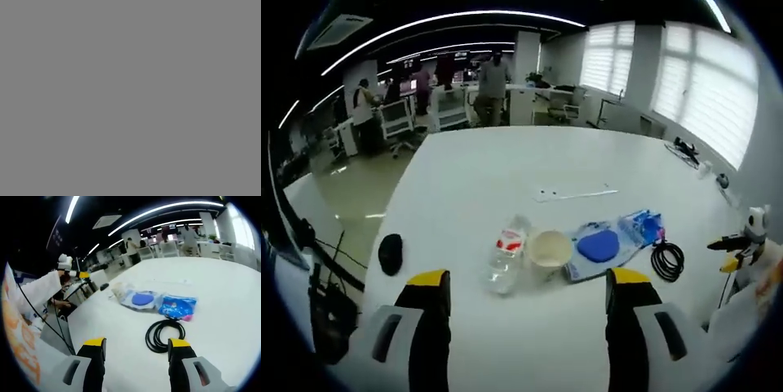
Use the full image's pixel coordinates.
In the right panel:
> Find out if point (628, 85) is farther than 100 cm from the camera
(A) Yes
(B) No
(A)
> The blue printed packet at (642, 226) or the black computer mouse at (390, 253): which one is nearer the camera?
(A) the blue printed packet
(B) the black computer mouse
(B)
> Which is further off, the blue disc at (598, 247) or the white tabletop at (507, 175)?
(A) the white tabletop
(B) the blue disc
(A)
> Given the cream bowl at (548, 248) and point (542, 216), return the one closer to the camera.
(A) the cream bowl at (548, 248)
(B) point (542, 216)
(A)
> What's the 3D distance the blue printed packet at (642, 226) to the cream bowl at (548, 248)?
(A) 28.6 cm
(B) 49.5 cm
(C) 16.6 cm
(A)
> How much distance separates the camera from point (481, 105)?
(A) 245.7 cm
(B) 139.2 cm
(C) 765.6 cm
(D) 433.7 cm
(A)
